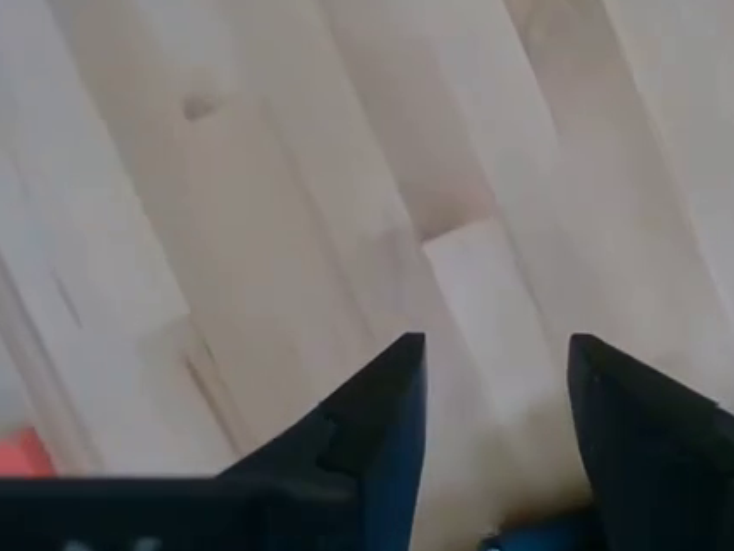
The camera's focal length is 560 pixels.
Prompt: Which one is closer up, the spot at pixel (701,482) or the spot at pixel (376,271)?
Response: Checking the spot at pixel (701,482) against the spot at pixel (376,271), the one with less depth is the spot at pixel (701,482).

Prompt: Which one is closer up, the spot at pixel (104,255) or the spot at pixel (537,222)?
Response: Checking the spot at pixel (104,255) against the spot at pixel (537,222), the one with less depth is the spot at pixel (537,222).

Prompt: What's the camera depth reading for the spot at pixel (464,456)? Answer in metres.
Response: The distance between the lens and the spot at pixel (464,456) is 0.329 m.

Prompt: How far does the camera sit from the spot at pixel (700,227)? Answer in metres.
Response: The z-distance from the camera to the spot at pixel (700,227) is 0.288 m.

Prompt: For this image, determine the depth of the spot at pixel (553,271). Answer in metres.
Response: The spot at pixel (553,271) lies at roughly 0.306 m from the camera.

